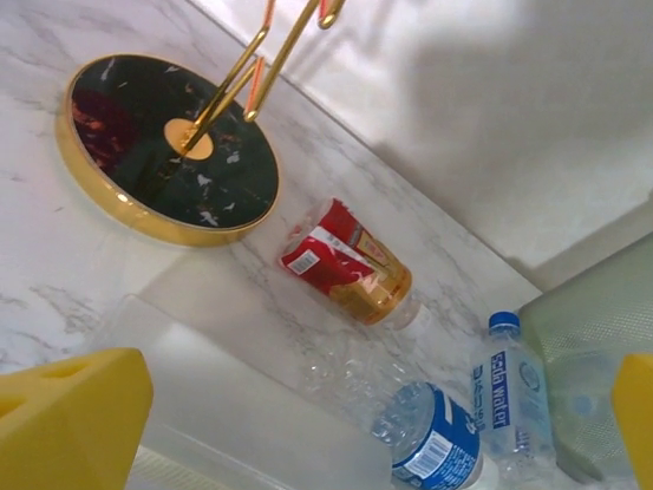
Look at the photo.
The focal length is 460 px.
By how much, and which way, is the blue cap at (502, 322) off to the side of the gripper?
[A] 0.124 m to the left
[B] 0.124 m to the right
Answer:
B
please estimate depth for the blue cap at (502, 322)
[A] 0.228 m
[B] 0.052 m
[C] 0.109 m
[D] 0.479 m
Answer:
D
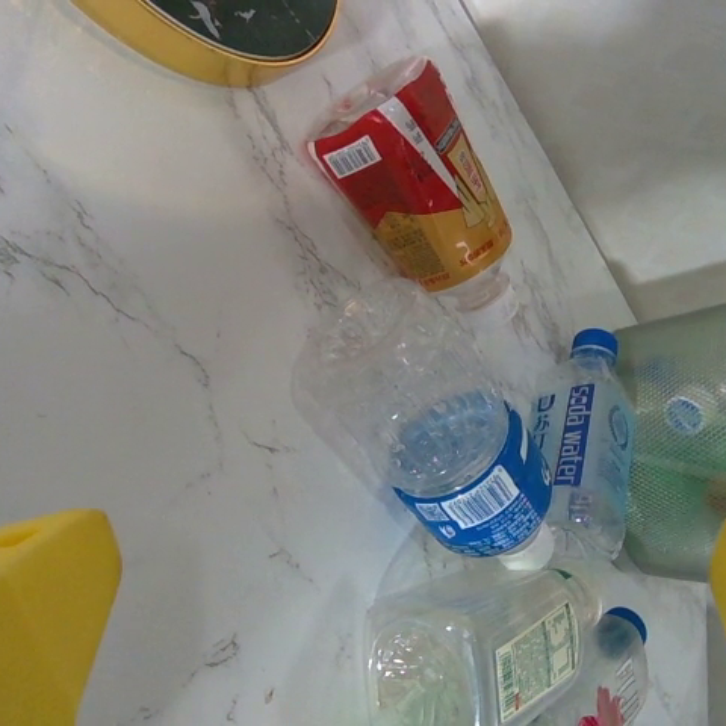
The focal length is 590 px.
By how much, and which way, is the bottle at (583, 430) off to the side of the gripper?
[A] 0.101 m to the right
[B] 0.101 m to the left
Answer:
A
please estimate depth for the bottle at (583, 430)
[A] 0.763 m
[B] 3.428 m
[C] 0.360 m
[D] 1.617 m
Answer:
C
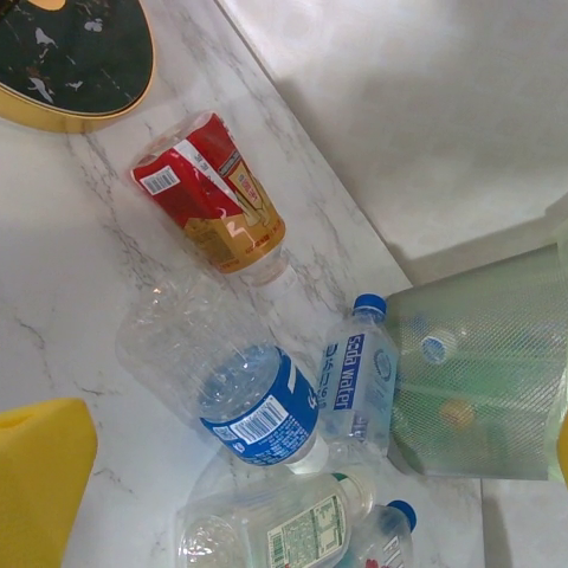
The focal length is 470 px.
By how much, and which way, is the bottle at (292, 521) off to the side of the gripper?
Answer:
0.018 m to the left
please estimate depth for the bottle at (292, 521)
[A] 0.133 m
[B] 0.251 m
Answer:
B
